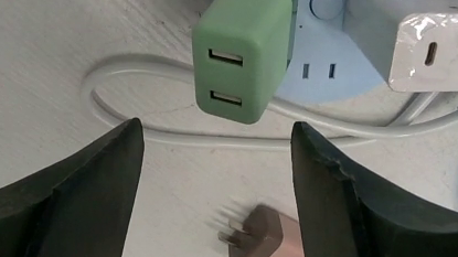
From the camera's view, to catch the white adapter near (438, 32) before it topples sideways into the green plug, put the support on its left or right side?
Left

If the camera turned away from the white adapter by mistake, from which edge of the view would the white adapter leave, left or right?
Right

